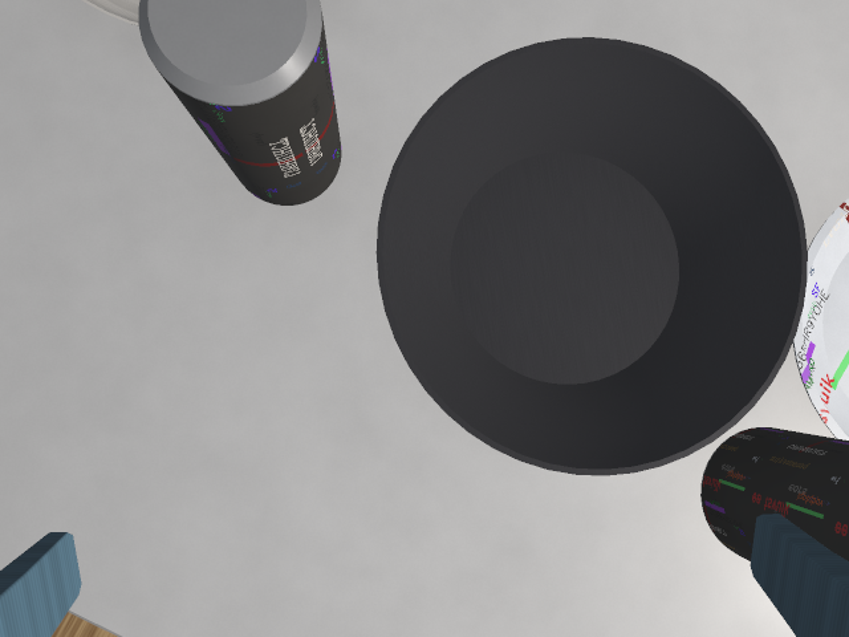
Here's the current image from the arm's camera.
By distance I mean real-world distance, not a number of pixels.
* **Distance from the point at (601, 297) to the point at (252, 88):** 20.0 centimetres
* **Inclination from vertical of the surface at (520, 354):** 90 degrees
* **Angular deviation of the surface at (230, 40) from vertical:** 90 degrees
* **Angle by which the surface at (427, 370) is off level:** 57 degrees
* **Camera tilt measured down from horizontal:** 84 degrees
